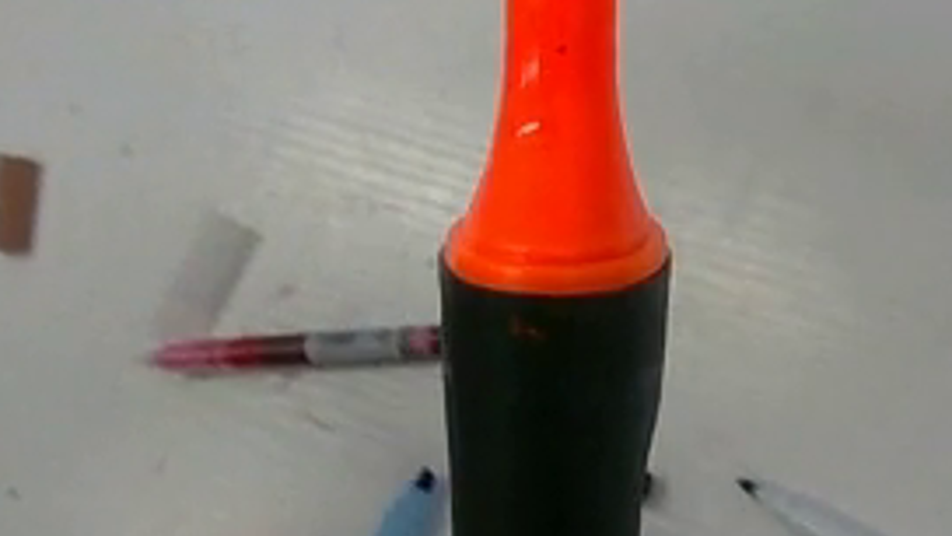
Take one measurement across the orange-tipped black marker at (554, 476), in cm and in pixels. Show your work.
True size ≈ 1.5 cm
Edge pixels: (449, 476), (649, 476)
Size in pixels = 649 - 449 = 200 px
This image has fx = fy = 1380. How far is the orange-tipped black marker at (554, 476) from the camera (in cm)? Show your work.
Depth = focal length * true size / size in pixels = 1380 * 1.5 / 200 = 10.3 cm
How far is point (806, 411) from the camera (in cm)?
36.3
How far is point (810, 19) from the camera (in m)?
0.369
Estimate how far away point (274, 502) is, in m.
0.413
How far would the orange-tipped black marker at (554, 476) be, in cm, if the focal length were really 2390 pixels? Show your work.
Depth = focal length * true size / size in pixels = 2390 * 1.5 / 200 = 17.9 cm
